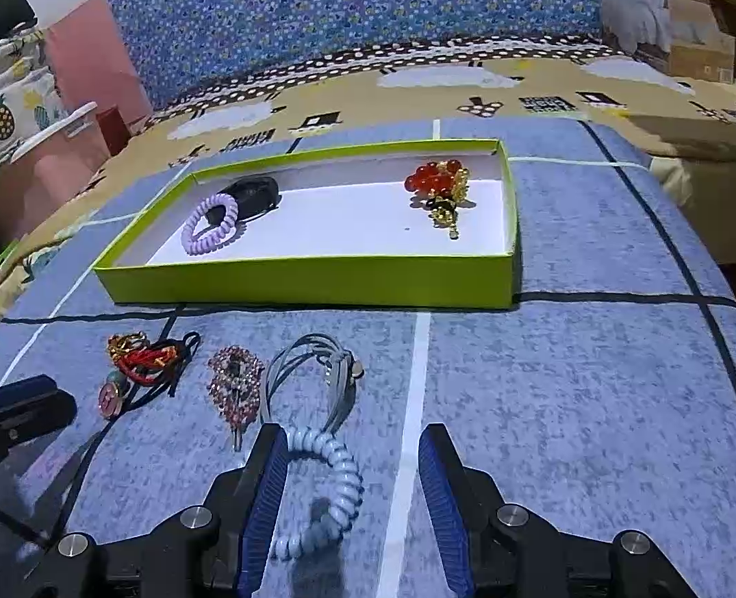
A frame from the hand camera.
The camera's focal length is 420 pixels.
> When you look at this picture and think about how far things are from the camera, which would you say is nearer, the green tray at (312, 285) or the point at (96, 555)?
The point at (96, 555) is closer.
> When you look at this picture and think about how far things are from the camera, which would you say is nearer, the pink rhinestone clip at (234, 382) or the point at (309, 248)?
The pink rhinestone clip at (234, 382) is closer.
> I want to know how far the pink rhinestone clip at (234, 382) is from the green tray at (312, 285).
Best guess: 63mm.
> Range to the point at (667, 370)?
Its depth is about 153mm.
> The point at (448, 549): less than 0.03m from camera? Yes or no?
No.
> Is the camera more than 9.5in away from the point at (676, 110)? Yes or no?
Yes.
